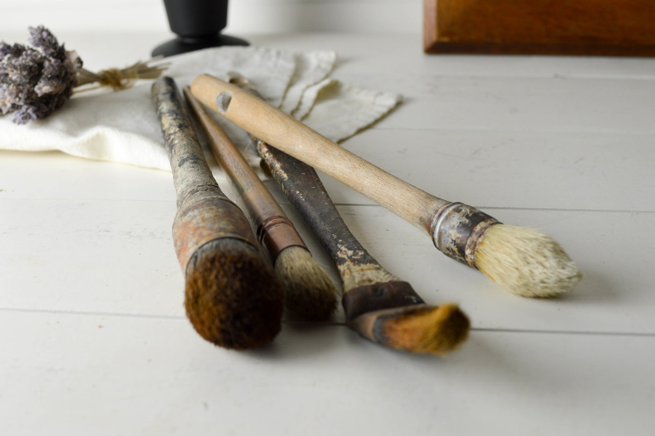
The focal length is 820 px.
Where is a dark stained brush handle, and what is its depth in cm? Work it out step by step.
Location: (337, 238)
Endpoints: (257, 139), (388, 308)
Size in pixels = √((388 - 257)² + (308 - 139)²) = 214 px
Real size ≈ 11.3 cm
Distance = focal length × real size / size in pixels = 820 × 11.3 / 214 = 43.3 cm
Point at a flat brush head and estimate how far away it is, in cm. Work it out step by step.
Location: (415, 328)
Endpoints: (351, 326), (468, 329)
Size in pixels = √((468 - 351)² + (329 - 326)²) = 117 px
Real size ≈ 5.0 cm
Distance = focal length × real size / size in pixels = 820 × 5.0 / 117 = 35.0 cm
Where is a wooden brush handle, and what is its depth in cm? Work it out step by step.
Location: (316, 151)
Endpoints: (194, 82), (432, 216)
Size in pixels = √((432 - 194)² + (216 - 82)²) = 273 px
Real size ≈ 16.3 cm
Distance = focal length × real size / size in pixels = 820 × 16.3 / 273 = 49.0 cm
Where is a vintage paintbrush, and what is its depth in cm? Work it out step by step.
Location: (405, 200)
Endpoints: (193, 82), (570, 289)
Size in pixels = √((570 - 193)² + (289 - 82)²) = 430 px
Real size ≈ 22.9 cm
Distance = focal length × real size / size in pixels = 820 × 22.9 / 430 = 43.7 cm
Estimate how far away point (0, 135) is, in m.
0.567
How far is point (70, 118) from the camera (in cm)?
58.8
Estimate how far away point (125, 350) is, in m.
0.385
